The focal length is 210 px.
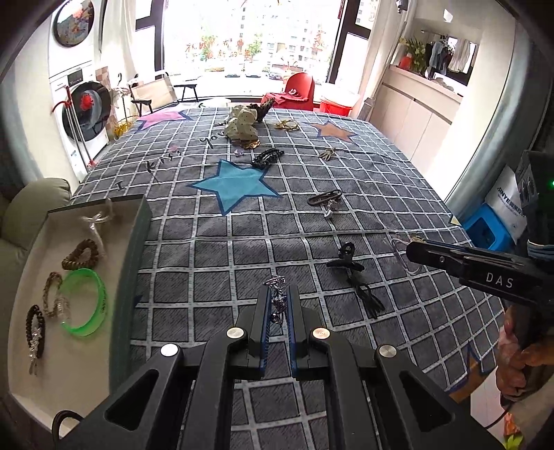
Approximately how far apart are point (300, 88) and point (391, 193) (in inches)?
66.85

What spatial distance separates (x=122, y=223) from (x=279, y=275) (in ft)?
0.685

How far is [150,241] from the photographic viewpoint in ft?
0.725

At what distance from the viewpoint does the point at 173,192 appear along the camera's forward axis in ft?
0.905

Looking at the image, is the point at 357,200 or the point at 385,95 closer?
the point at 357,200

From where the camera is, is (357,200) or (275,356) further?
(357,200)

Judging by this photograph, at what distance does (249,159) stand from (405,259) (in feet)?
0.957

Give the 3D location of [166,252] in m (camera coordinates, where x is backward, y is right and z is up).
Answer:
(-0.215, -0.125, -0.018)

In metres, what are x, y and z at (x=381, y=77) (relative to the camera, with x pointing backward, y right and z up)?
(-1.475, 1.000, 1.565)

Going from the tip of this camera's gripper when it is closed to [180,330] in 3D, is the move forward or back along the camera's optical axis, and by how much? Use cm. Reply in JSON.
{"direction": "forward", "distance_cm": 3.6}

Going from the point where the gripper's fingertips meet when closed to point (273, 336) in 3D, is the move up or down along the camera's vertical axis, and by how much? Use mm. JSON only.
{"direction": "down", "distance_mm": 54}

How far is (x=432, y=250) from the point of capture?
0.144 meters

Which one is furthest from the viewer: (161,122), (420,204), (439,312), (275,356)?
(161,122)

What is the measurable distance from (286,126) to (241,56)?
1.825 metres

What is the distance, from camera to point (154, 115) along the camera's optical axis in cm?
48.6

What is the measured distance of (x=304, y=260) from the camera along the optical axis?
23.3 centimetres

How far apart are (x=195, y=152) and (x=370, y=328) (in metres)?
0.385

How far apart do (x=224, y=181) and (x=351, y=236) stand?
0.198 metres

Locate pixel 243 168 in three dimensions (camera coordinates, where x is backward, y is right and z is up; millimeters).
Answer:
(-330, -58, 111)

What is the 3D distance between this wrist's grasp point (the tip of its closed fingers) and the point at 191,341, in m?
0.101

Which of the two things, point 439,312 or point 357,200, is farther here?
point 357,200

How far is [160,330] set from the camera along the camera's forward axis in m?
0.162

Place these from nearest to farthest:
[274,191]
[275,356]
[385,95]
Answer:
1. [275,356]
2. [274,191]
3. [385,95]

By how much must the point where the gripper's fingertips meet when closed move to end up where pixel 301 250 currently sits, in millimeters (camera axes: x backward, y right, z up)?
(-109, 25, 20)

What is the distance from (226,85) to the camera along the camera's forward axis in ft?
5.637

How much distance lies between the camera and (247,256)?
22.6cm

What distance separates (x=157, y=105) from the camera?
1.224 m
